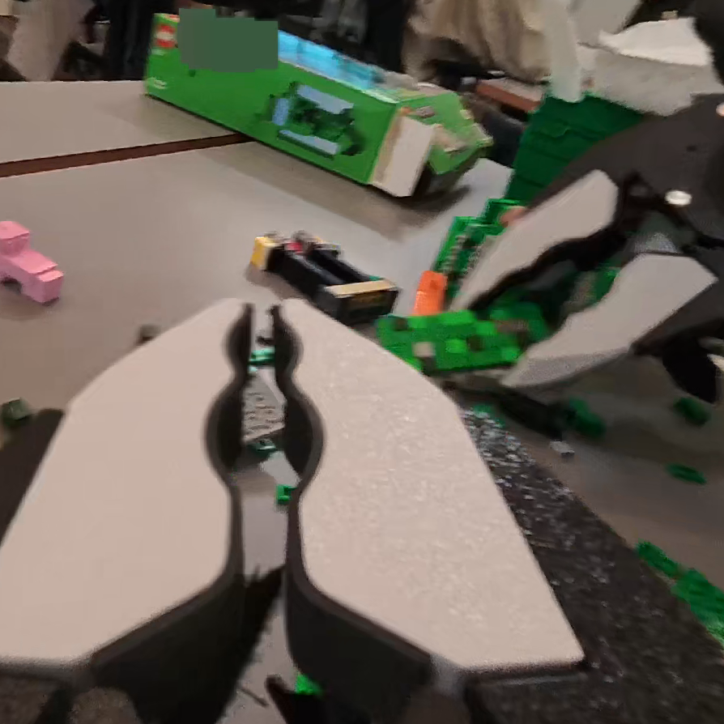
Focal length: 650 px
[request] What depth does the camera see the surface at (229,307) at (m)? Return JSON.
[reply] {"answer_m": 0.119}
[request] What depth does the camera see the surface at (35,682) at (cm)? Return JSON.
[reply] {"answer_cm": 5.8}
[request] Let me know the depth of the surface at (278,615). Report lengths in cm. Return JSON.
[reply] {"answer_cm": 19.8}
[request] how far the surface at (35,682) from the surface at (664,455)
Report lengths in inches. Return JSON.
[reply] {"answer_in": 14.3}
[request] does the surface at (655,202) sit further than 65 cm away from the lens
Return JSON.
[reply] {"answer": false}
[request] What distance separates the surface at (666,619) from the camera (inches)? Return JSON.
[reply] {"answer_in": 2.9}
